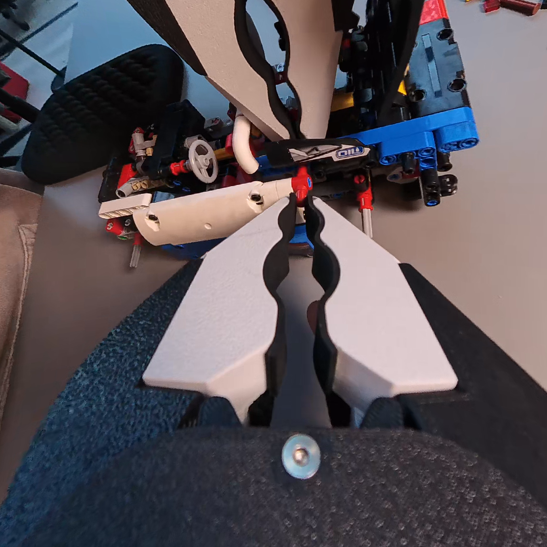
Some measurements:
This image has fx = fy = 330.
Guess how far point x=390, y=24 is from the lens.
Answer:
9.9 centimeters from the camera.
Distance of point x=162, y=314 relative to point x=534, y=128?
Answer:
I get 19.1 centimeters.
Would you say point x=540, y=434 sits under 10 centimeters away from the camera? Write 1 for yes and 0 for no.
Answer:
1
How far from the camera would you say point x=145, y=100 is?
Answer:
The camera is 27.5 centimeters from point x=145, y=100.
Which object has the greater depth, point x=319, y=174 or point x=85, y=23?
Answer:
It's point x=85, y=23.
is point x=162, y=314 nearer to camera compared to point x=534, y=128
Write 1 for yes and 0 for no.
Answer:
1
